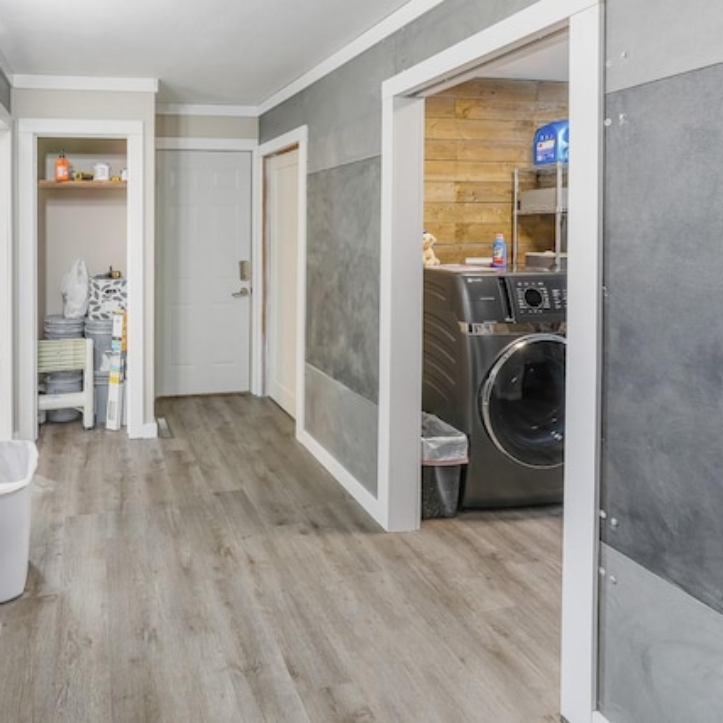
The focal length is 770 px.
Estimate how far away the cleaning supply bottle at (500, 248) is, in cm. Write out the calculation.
Edges: (499, 233), (498, 268)
Actual size ≈ 20.9 cm
Size in the image = √((499 - 498)² + (268 - 233)²) = 35 px
Depth = focal length × actual size / size in the image = 770 × 20.9 / 35 = 459.8 cm
